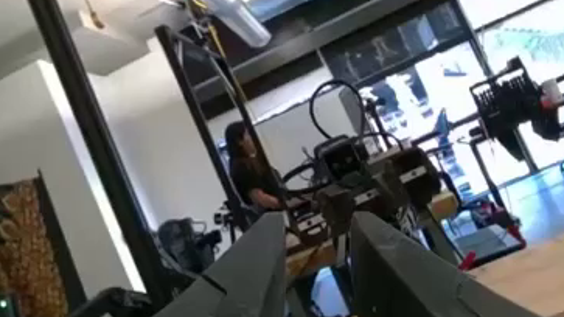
**Question:** Would point (25, 257) be more than 5 metres from the camera in this shot?
[a] Yes [b] No
**Answer:** b

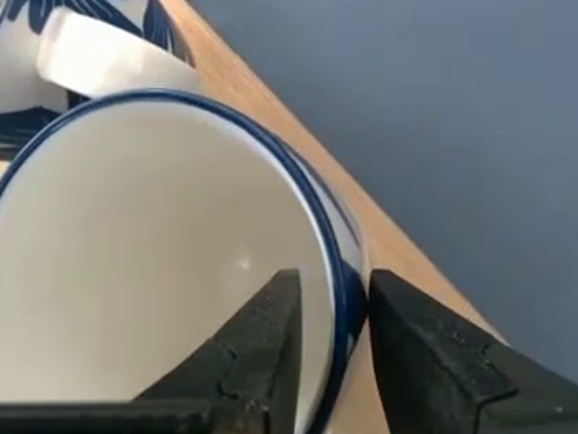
**Question:** Would point (366, 244) be more than 0.09 metres from the camera in this shot?
[a] No [b] Yes
**Answer:** b

